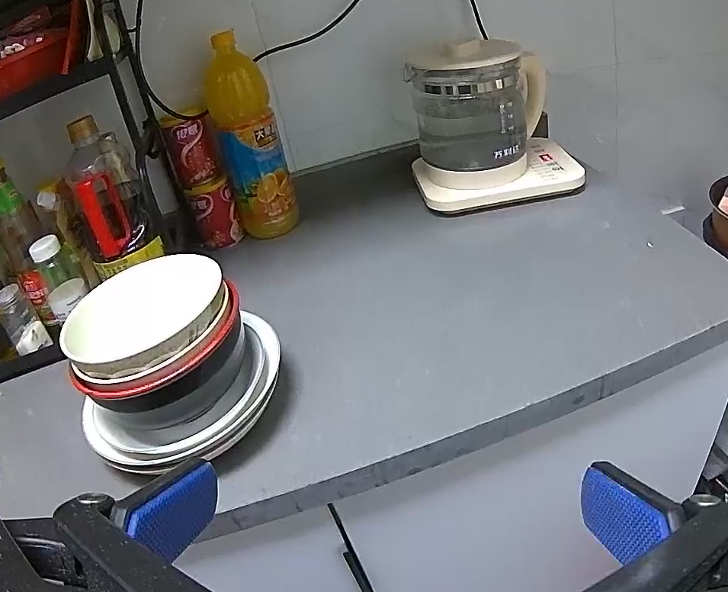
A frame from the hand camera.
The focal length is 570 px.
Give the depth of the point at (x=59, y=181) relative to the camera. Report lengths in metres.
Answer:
~0.625 m
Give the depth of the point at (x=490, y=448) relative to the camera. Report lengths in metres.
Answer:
~0.472 m
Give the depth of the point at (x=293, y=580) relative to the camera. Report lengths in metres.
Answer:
~0.512 m
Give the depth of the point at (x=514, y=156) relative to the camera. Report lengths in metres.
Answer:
~0.702 m
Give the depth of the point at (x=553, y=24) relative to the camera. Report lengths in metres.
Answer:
~0.796 m
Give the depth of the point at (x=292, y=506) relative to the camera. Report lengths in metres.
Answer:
~0.436 m
